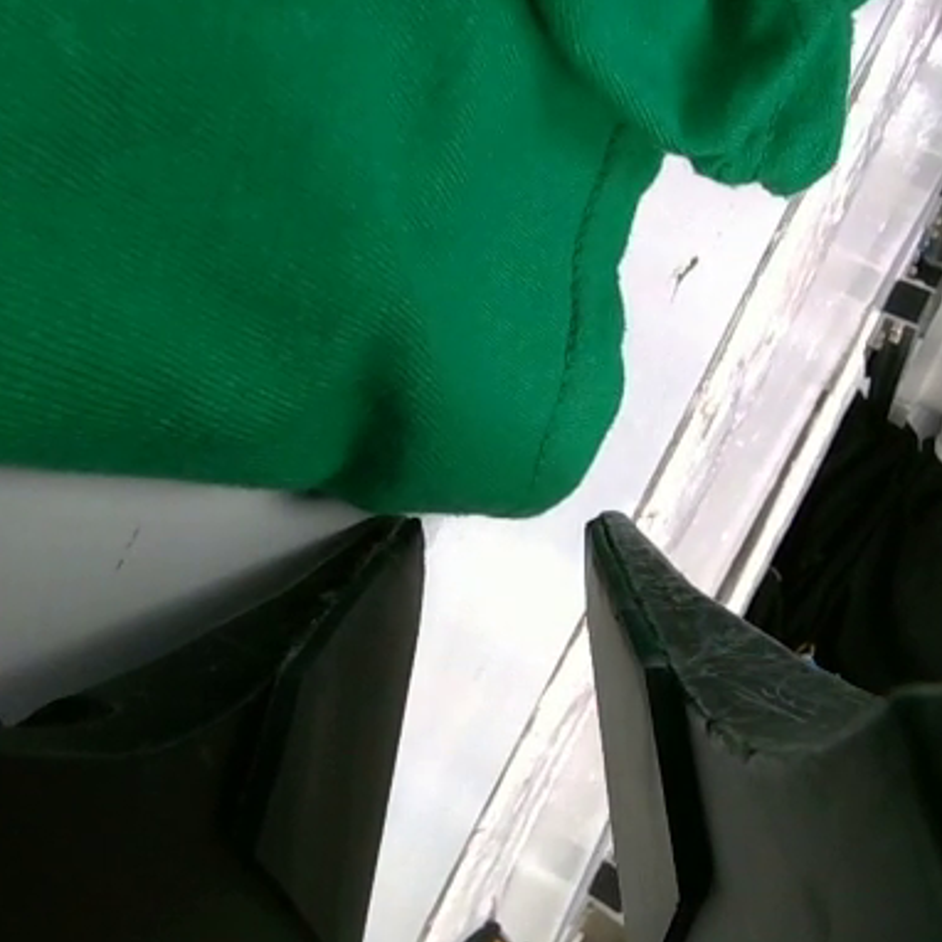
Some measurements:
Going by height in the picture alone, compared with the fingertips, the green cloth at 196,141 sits higher.
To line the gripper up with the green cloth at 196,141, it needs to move 18 mm to the left.
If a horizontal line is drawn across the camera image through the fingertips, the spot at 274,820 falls below it.
